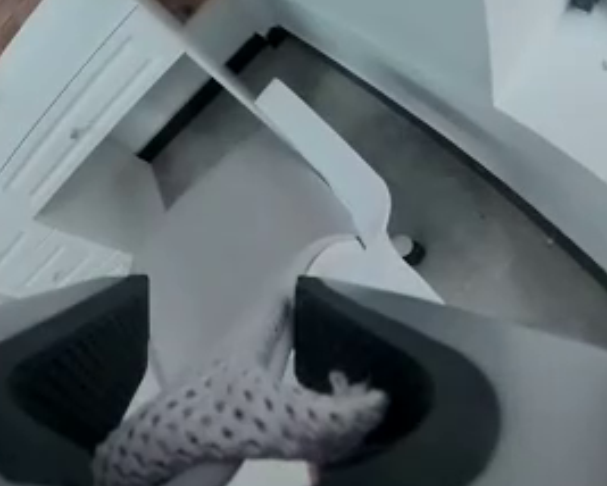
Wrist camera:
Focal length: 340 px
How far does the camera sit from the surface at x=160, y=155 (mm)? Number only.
1452
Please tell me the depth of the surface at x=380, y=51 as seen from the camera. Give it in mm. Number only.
677
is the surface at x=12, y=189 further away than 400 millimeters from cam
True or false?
true
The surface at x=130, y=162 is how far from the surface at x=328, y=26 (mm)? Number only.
1011
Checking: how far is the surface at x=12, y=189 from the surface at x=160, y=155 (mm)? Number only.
881
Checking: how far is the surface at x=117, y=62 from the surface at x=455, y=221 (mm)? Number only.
857
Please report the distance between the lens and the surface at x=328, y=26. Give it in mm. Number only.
792
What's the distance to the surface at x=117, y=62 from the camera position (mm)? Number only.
530
